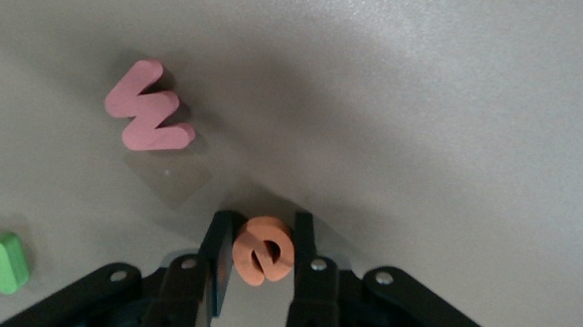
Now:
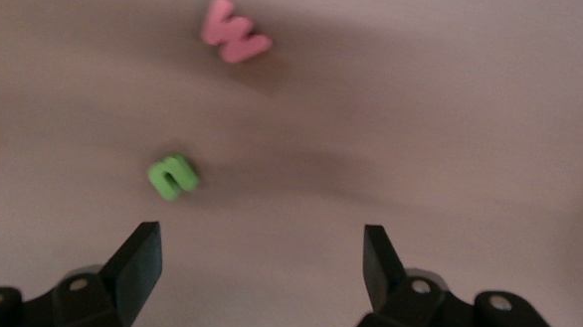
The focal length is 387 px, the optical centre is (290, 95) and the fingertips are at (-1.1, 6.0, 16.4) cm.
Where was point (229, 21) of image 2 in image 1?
[147, 95]
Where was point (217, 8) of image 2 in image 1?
[137, 72]
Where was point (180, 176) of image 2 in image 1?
[1, 271]
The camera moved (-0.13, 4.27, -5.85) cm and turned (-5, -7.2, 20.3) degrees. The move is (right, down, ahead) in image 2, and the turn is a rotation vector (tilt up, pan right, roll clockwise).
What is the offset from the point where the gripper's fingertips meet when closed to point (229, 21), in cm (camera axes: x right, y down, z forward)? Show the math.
In image 1: (147, 95)
Lens distortion: small
Without the rotation = (147, 95) rotated by (5, 7.2, -20.3) degrees = (202, 102)
Disparity in y = 102 - 21 = 81 px
Pixels from centre = 102 - 95 = 7 px
Depth = (focal length * move down - pixels from centre * move ahead) / disparity = (387 * 4.27 - 7 * (-5.85)) / 81 = (1652.49 - (-40.95)) / 81 = 1693.44 / 81 = 20.9 cm
Right of the camera = (x - centre x) * depth / focal length = (229 - 290) * 20.9 / 387 = -3.3 cm
Down from the camera = (y - centre y) * depth / focal length = (21 - 95) * 20.9 / 387 = -4.0 cm
From the fingertips = (right, down, depth) - fingertips = (-3.3, -4.0, 20.9) - (-1.1, 6.0, 16.4) = (-2.2, -10.0, 4.5) cm
Between the fingers? no
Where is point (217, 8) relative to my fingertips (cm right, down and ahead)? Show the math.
In image 1: (137, 72)
Lens distortion: small
Without the rotation = (137, 72) rotated by (5, 7.2, -20.3) degrees = (185, 85)
Disparity in y = 85 - 8 = 77 px
Pixels from centre = 85 - 95 = -10 px
Depth = (focal length * move down - pixels from centre * move ahead) / disparity = (387 * 4.27 - (-10) * (-5.85)) / 77 = (1652.49 - 58.5) / 77 = 1593.99 / 77 = 20.7 cm
Right of the camera = (x - centre x) * depth / focal length = (217 - 290) * 20.7 / 387 = -3.9 cm
Down from the camera = (y - centre y) * depth / focal length = (8 - 95) * 20.7 / 387 = -4.7 cm
From the fingertips = (right, down, depth) - fingertips = (-3.9, -4.7, 20.7) - (-1.1, 6.0, 16.4) = (-2.8, -10.7, 4.3) cm
Between the fingers? no
